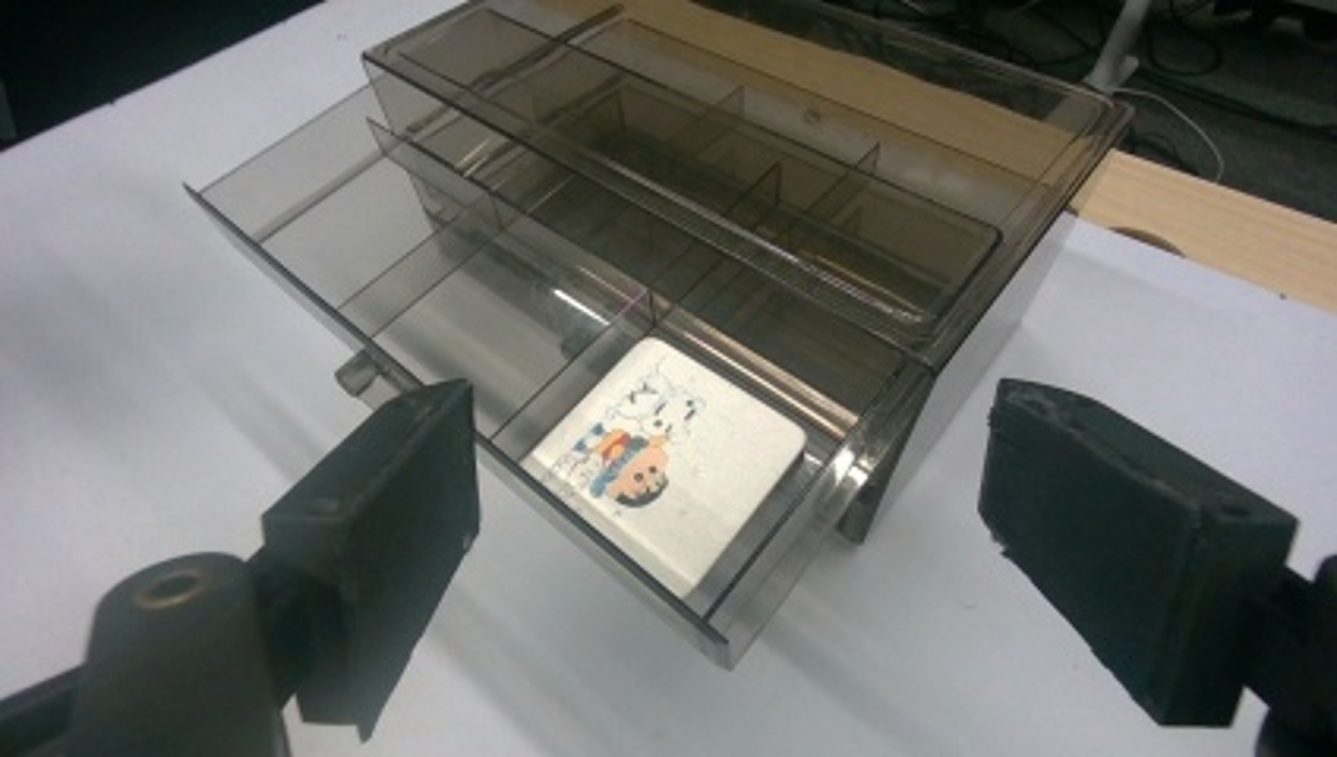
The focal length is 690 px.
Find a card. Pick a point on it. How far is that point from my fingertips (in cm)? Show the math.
Where the fingertips would meet: at (721, 417), depth ~ 11.2 cm
Card: at (666, 458), depth ~ 17.9 cm
Forward = object depth - fingertip depth = 17.9 - 11.2 = 6.7 cm
Right of the fingertips ~ -0.9 cm
Down from the fingertips ~ 1.5 cm
Distance = sqrt(forward**2 + right**2 + down**2) = sqrt(6.7**2 + (-0.9)**2 + 1.5**2) = 6.9 cm
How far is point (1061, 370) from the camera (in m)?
0.28
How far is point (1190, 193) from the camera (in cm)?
36.3
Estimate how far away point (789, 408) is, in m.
0.19
